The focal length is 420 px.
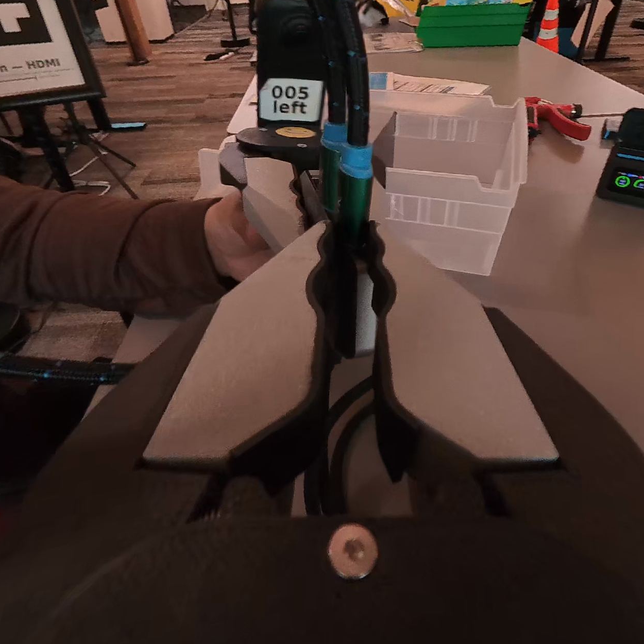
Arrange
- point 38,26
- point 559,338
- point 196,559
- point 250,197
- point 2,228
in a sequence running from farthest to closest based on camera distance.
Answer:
point 38,26 > point 2,228 > point 559,338 > point 250,197 > point 196,559

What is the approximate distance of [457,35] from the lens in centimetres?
100.4

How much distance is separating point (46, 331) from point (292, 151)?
1.54 m

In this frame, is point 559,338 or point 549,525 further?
point 559,338

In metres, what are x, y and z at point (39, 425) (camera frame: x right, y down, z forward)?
(-0.279, 0.096, 0.461)

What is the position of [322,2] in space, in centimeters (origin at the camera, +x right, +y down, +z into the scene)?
(0.1, -7.5, 8.7)

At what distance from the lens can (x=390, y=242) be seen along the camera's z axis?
11.7cm

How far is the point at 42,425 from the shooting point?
0.46 metres

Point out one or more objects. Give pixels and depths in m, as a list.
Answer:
- lit screen (633, 182): 0.408 m

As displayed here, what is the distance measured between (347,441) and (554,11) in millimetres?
3337

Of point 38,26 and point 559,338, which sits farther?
point 38,26

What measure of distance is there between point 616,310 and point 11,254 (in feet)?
1.70

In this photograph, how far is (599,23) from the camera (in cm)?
324.4

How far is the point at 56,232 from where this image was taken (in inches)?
14.74

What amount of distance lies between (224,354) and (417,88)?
867 millimetres

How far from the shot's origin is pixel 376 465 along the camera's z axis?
25.9cm

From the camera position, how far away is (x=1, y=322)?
137.3cm

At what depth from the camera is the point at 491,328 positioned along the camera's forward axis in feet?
0.29
